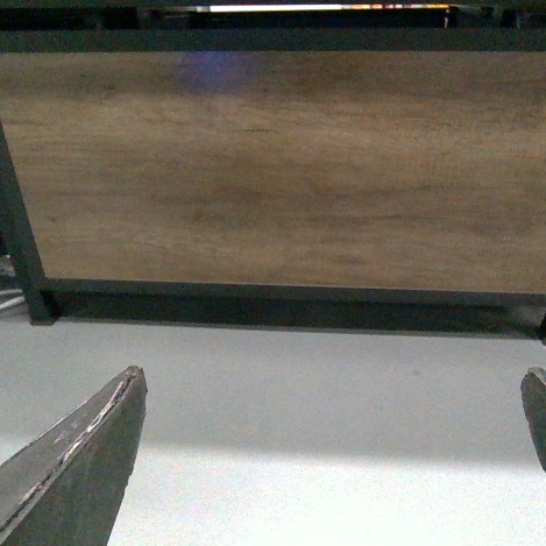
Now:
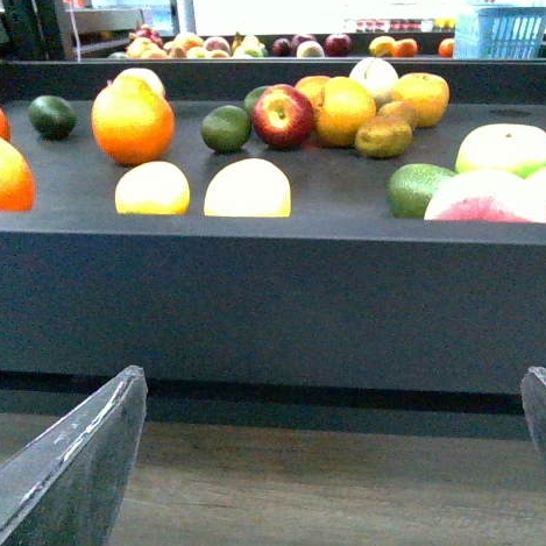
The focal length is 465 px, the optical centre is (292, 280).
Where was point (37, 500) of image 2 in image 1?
on the gripper
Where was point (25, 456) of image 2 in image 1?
on the gripper
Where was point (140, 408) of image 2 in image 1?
on the gripper
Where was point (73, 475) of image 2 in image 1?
on the gripper
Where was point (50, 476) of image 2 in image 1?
on the gripper
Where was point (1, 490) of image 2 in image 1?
on the gripper
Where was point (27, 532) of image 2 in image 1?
on the gripper
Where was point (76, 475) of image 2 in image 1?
on the gripper
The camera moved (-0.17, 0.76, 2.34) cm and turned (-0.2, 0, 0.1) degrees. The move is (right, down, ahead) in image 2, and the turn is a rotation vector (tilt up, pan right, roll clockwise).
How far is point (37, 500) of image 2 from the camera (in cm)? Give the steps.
Match in image 1: it moves with the camera, so can't triangulate
Estimated depth ≈ 6.4 cm
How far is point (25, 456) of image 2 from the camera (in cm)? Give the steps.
Match in image 1: it moves with the camera, so can't triangulate
Estimated depth ≈ 7.0 cm
